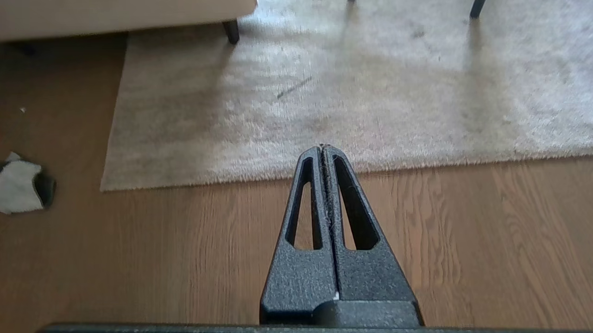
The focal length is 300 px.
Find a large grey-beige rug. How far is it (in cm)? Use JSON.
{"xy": [400, 82], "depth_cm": 81.0}
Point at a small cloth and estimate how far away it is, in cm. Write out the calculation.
Location: (28, 188)
Endpoints: (27, 161), (27, 211)
Apparent size = 211 − 161 = 50 px
Real size ≈ 12.6 cm
Distance from the camera = focal length × real size / apparent size = 300 × 12.6 / 50 = 75.6 cm
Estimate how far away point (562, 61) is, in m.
0.805
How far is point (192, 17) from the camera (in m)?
0.727
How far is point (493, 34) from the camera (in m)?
0.849
